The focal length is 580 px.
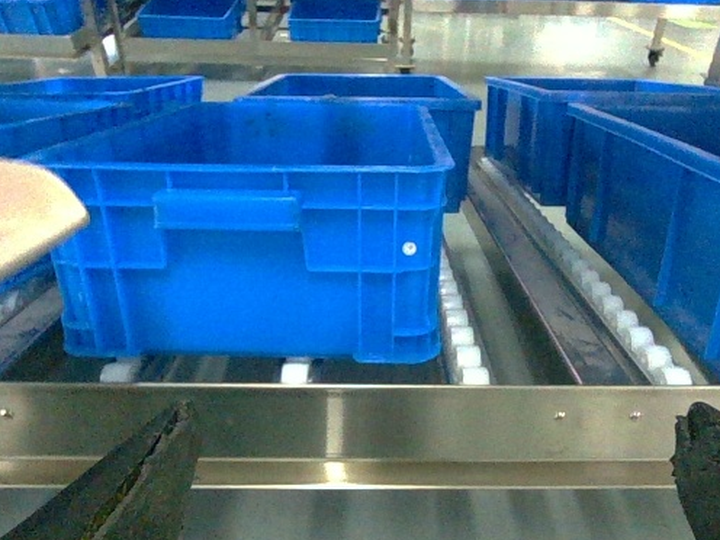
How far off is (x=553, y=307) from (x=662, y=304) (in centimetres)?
11.9

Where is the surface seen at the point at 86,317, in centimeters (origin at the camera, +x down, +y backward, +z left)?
(3.8, -47.2, 22.0)

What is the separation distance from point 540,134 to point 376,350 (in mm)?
588

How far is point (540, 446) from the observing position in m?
0.428

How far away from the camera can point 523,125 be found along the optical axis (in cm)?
99.5

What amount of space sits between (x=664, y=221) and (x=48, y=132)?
676 mm

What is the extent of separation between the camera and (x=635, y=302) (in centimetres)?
65.5

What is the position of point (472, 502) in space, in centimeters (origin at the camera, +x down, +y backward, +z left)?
(31.4, -75.9, -15.1)

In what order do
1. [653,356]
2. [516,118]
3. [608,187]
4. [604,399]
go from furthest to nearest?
[516,118], [608,187], [653,356], [604,399]

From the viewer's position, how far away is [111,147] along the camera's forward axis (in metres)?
0.555

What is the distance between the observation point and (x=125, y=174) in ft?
1.364

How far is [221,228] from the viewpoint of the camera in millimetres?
413

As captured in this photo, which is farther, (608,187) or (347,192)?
(608,187)

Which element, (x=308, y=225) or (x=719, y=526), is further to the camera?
(x=308, y=225)

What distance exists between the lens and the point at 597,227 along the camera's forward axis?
2.426 feet

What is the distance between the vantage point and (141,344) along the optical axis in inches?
18.79

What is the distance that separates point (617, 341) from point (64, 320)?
49.6 cm
